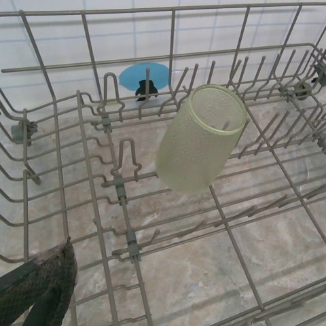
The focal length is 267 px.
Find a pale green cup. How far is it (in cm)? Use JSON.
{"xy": [200, 139], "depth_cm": 24.1}
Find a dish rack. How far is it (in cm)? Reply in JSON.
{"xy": [127, 238], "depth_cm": 28.6}
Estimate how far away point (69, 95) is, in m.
0.438
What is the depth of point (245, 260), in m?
0.326
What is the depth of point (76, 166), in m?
0.370
